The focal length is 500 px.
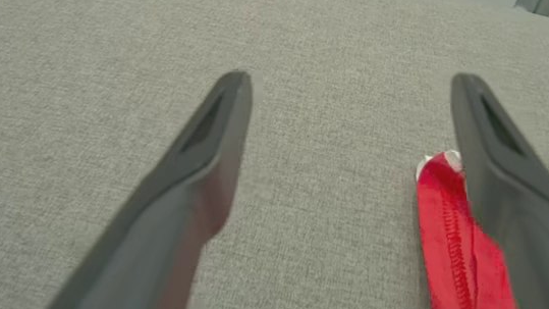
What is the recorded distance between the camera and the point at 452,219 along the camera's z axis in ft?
0.747

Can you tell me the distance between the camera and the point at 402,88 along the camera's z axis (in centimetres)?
30.9

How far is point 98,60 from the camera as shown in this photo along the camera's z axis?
0.307m

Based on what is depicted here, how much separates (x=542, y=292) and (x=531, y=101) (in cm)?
28.8

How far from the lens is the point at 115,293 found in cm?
6.9

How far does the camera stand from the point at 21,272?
0.719 feet

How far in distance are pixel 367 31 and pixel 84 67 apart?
0.191 m

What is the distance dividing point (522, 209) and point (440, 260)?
15.3 centimetres

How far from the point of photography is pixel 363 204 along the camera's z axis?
249 mm

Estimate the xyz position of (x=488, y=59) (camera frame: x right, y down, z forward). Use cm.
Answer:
(15.8, -6.9, 34.5)

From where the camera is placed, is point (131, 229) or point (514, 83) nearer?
point (131, 229)

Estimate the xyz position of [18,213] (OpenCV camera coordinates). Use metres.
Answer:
(-0.110, 0.024, 0.235)

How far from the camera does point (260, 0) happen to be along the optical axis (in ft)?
1.223

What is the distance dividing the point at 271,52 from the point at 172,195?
0.839ft

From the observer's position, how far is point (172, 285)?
0.075 metres

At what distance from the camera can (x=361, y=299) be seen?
21.9 centimetres

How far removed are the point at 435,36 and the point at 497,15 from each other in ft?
0.317

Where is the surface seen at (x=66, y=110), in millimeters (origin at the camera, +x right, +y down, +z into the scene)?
(-109, -24, 277)

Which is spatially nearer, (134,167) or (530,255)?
(530,255)

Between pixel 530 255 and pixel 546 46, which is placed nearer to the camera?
pixel 530 255

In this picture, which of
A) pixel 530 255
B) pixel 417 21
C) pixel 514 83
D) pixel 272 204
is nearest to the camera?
pixel 530 255

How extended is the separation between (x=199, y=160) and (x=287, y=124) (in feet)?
0.650

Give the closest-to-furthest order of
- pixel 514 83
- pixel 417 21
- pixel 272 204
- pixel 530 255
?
pixel 530 255 < pixel 272 204 < pixel 514 83 < pixel 417 21
